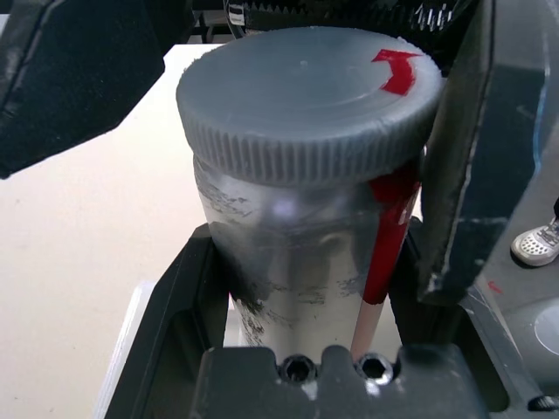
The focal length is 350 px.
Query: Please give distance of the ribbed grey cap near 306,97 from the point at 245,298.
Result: 64 mm
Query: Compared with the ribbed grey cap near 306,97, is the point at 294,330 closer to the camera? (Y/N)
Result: N
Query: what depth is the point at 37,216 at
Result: 322 mm
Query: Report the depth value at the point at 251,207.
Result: 76 mm
